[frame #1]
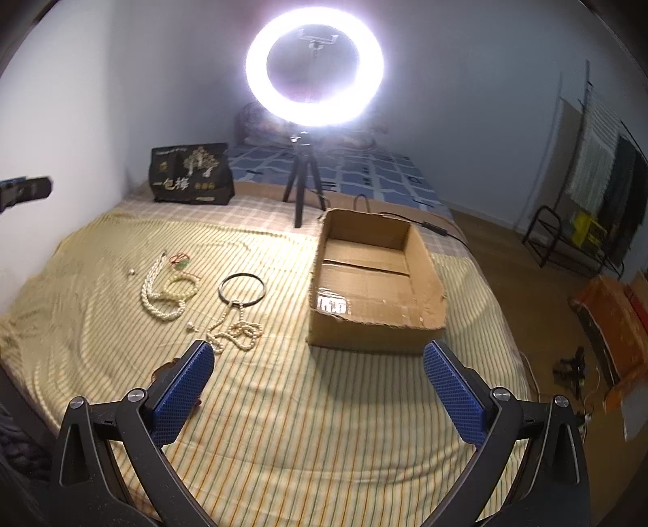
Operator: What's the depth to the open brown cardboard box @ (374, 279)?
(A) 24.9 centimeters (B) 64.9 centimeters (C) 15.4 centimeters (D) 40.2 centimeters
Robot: D
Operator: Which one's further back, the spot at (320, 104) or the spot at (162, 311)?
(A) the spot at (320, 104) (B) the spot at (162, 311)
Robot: A
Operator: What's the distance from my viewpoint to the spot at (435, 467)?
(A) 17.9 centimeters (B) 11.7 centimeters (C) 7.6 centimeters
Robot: A
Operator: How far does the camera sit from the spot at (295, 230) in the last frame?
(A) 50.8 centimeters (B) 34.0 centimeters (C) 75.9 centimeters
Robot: A
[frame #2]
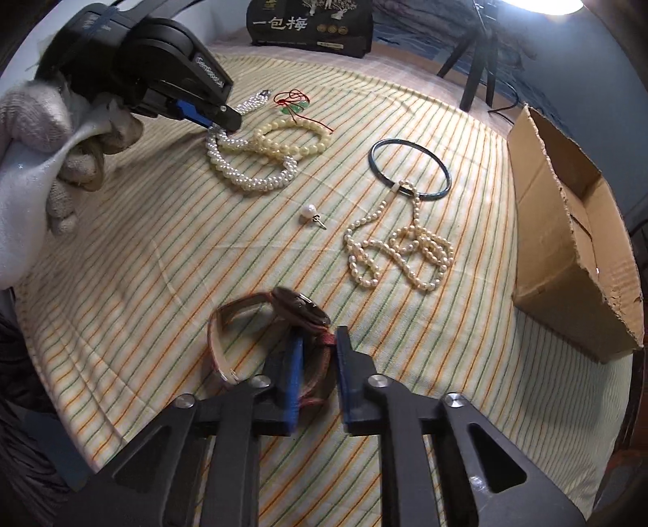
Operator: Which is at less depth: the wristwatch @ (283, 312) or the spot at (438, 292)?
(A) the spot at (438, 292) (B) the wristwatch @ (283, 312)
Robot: B
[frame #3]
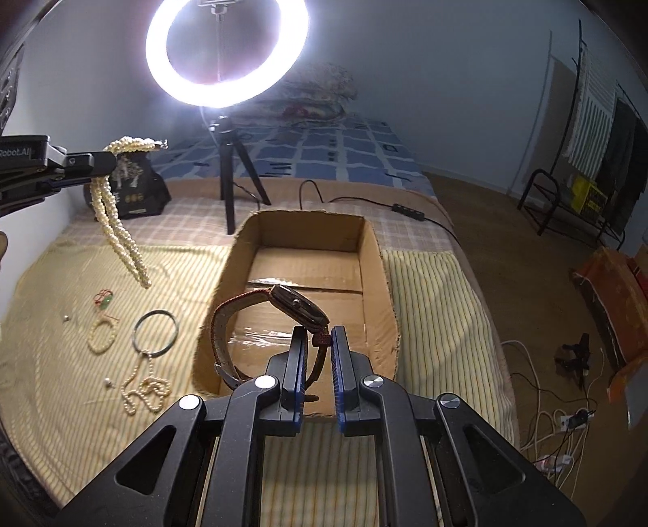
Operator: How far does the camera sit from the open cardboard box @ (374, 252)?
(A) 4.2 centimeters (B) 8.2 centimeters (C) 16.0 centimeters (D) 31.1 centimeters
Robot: D
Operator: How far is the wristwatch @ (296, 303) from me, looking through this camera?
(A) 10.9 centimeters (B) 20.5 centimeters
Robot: A
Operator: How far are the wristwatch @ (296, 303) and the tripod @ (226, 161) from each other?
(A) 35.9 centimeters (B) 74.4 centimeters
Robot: A
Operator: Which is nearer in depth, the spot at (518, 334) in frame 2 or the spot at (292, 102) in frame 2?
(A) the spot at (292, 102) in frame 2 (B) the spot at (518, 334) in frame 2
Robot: B
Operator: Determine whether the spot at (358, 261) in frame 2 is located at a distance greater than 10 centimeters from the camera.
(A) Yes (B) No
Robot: A
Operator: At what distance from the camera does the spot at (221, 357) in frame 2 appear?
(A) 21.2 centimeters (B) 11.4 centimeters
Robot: B
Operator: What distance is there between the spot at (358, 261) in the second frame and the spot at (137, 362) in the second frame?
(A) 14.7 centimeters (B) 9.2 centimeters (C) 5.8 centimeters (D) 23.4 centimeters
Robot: A
